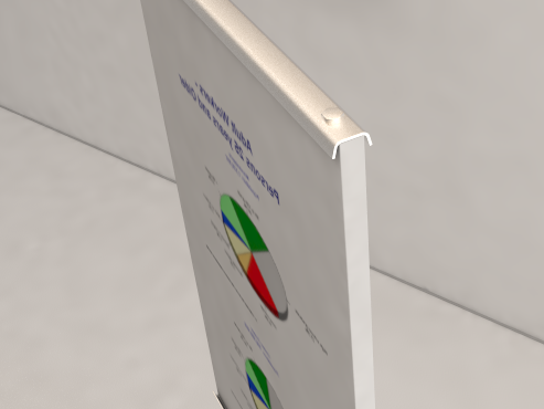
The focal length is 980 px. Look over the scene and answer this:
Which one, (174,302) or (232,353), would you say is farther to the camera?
(174,302)

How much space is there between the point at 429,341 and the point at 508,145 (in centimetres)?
83

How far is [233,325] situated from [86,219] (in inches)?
106

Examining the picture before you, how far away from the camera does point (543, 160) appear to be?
3053mm

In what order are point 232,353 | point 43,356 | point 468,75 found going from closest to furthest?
point 232,353 → point 468,75 → point 43,356

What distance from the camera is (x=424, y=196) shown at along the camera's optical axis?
11.4 ft

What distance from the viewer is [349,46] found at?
3304 mm

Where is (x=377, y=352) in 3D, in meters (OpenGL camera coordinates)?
(0.38, -0.53, -3.53)

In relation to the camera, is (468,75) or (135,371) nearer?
(468,75)

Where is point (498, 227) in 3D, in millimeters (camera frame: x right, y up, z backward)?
(762, -77, -3327)

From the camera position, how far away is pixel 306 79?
1.05 meters

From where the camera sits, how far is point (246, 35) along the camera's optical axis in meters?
1.14

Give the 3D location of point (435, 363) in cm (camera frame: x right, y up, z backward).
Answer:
(58, -56, -346)

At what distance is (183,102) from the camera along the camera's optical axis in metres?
1.49

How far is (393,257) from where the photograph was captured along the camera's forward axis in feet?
12.3

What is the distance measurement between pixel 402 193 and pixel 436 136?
0.33m

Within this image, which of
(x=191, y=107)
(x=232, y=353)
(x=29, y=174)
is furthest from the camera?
(x=29, y=174)

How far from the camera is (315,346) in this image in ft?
4.20

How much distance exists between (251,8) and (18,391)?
162cm

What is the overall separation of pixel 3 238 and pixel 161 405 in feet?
4.14

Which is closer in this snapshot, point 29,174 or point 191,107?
point 191,107

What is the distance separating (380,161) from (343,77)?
34 centimetres

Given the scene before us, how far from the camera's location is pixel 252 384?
1.73 metres
